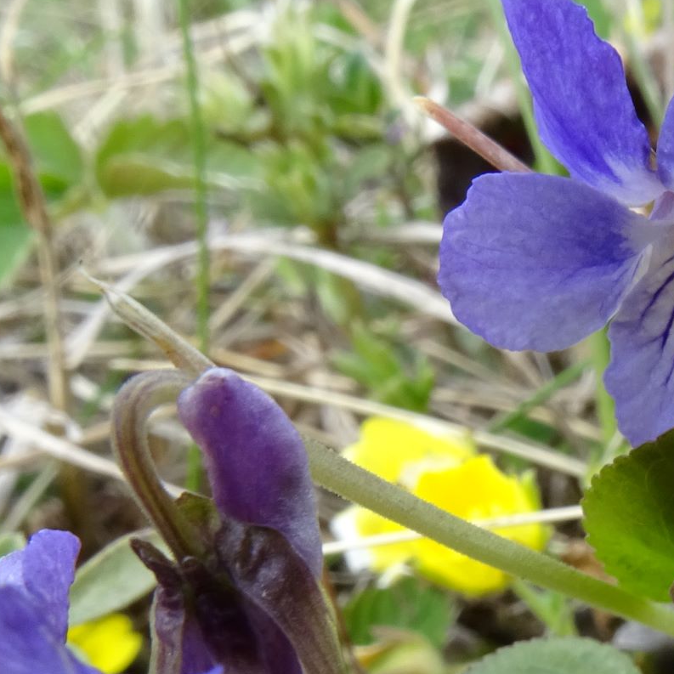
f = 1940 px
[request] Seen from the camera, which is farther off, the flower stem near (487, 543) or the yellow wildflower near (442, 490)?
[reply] yellow wildflower
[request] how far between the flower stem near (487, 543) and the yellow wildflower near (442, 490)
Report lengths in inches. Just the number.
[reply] 1.4
